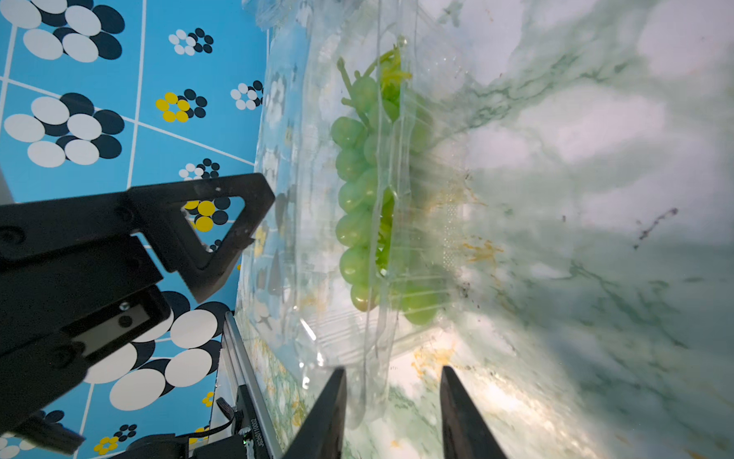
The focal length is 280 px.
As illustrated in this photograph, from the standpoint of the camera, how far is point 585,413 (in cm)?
9.1

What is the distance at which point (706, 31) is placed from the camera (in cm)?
7.4

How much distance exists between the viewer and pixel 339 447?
3.03 inches

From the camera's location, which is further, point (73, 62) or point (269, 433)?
point (73, 62)

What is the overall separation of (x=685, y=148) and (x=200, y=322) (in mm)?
695

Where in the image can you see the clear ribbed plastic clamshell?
(428,247)

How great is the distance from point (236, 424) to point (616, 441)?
1.449 ft

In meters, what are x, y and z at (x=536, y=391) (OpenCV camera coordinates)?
(0.067, 0.059, 0.105)

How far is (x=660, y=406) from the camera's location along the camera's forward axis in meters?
0.077

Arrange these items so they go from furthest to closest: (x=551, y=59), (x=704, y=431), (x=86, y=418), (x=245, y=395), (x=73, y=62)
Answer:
(x=86, y=418)
(x=73, y=62)
(x=245, y=395)
(x=551, y=59)
(x=704, y=431)

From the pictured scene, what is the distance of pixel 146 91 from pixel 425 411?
1.976ft

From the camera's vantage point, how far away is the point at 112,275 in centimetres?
14.2

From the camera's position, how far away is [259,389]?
0.389 m

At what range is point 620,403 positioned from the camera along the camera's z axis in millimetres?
84

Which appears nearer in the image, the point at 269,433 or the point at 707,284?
the point at 707,284

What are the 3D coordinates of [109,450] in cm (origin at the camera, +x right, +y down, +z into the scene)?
(-47.4, 38.0, 55.5)

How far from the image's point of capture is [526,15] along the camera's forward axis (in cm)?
11.9

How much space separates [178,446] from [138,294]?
29.1 centimetres
